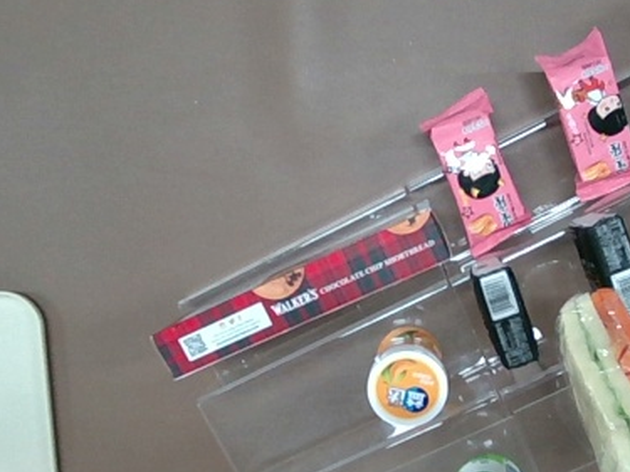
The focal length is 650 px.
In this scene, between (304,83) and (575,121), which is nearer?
(575,121)

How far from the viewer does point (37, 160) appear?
64.3cm

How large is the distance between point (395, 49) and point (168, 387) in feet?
1.245

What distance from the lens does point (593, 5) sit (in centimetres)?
54.8

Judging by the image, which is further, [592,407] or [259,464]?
[259,464]

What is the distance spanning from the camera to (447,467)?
0.576 metres

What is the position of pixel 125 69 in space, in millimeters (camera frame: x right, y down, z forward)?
(-167, -147, 623)

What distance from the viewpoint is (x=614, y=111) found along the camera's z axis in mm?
488

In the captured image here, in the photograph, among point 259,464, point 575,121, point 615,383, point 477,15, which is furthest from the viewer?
point 259,464

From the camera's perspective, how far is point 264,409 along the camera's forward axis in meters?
0.619

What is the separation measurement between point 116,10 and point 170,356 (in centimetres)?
31.6

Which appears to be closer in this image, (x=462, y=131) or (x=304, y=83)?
(x=462, y=131)

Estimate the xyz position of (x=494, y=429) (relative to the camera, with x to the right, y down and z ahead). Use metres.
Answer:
(0.168, 0.181, 0.579)

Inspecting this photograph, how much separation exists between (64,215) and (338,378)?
29.7 cm

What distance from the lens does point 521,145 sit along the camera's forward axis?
0.565m

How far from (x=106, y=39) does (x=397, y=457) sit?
46.7 centimetres

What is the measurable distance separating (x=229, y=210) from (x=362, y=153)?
0.436ft

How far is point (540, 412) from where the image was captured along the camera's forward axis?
22.49 inches

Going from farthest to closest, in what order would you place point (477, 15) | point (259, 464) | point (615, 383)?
point (259, 464), point (477, 15), point (615, 383)

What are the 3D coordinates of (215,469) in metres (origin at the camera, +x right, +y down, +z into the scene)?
(-0.097, 0.230, 0.636)

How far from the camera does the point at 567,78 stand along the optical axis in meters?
0.495

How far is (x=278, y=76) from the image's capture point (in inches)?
23.60

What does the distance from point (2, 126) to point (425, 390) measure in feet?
1.532
